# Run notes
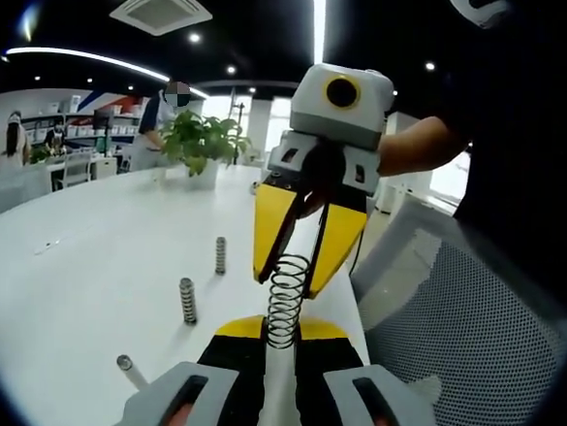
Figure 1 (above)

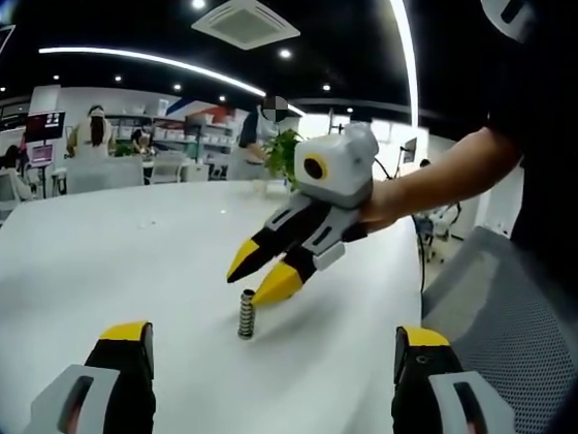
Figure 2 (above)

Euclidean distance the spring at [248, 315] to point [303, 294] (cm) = 12.0
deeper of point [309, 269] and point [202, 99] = point [202, 99]
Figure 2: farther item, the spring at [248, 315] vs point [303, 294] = point [303, 294]
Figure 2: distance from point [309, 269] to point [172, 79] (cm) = 569.7
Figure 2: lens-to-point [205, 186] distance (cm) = 113.0
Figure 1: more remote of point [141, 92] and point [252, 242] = point [141, 92]
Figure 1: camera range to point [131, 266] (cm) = 24.6
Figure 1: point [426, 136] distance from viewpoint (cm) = 26.2
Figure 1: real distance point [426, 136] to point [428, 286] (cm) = 23.5
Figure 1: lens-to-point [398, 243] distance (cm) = 28.6
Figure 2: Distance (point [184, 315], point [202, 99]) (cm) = 579.2
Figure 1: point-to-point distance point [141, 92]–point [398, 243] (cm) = 600.2
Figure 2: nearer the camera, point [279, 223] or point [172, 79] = point [279, 223]
